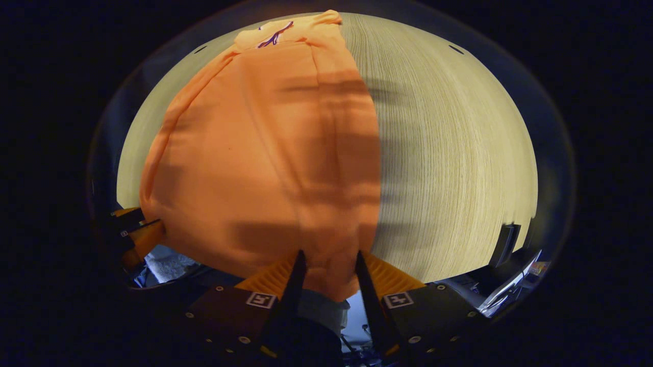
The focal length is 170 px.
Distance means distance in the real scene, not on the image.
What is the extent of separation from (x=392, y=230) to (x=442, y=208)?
2.48 inches

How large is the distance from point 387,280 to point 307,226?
8.4 centimetres

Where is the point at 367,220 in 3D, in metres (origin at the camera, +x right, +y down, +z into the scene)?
(0.036, 0.032, 0.142)

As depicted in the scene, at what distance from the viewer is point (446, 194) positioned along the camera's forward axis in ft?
0.464

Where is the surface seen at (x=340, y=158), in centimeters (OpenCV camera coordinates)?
(1.2, -2.9, 14.0)

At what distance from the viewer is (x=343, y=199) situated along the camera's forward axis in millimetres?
139

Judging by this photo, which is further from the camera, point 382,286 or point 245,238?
point 245,238

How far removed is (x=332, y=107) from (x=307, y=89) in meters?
0.039

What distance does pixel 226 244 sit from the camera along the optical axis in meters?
0.144

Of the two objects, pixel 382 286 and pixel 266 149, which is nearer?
pixel 382 286

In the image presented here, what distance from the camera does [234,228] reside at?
14.4cm

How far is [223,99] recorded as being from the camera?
0.143 m

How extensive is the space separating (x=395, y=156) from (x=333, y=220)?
92 millimetres

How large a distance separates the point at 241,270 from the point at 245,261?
0.060ft

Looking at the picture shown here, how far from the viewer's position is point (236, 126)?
0.470 ft

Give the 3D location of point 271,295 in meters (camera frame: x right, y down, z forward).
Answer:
(-0.029, 0.064, 0.065)

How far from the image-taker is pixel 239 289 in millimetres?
66

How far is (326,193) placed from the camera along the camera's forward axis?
14.1 cm

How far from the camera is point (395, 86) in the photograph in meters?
0.147

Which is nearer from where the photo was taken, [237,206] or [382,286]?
[382,286]
